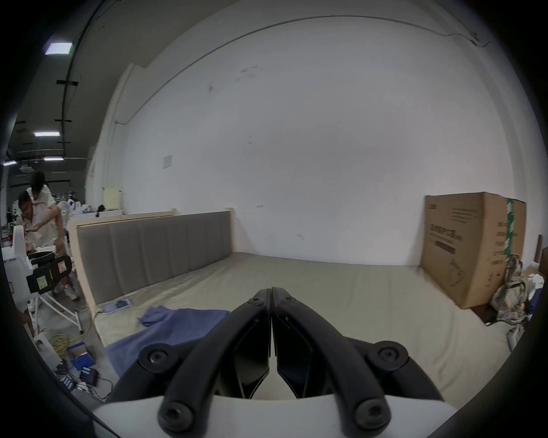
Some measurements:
Query: quick check: the spot at pixel column 222, row 334 or the spot at pixel column 233, row 183 closer to cam? Use a full sentence.
Result: When the spot at pixel column 222, row 334 and the spot at pixel column 233, row 183 are compared by distance to the camera, the closer is the spot at pixel column 222, row 334.
Query: Between the spot at pixel column 222, row 334 and the spot at pixel column 267, row 223, what's the distance? Use a full sentence.
Result: The segment joining the spot at pixel column 222, row 334 and the spot at pixel column 267, row 223 has a length of 1.21 m.
Query: Identify whichever of the spot at pixel column 192, row 122 and the spot at pixel column 316, row 258 lies farther from the camera. Use a full sentence.
Result: For the spot at pixel column 192, row 122 versus the spot at pixel column 316, row 258, the deeper object is the spot at pixel column 192, row 122.
Query: Which one is less deep in the scene, the spot at pixel column 241, row 84 or the spot at pixel column 258, row 303? Use a full sentence.
Result: In this photo, of the spot at pixel column 241, row 84 and the spot at pixel column 258, row 303, the one closer to the camera is the spot at pixel column 258, row 303.
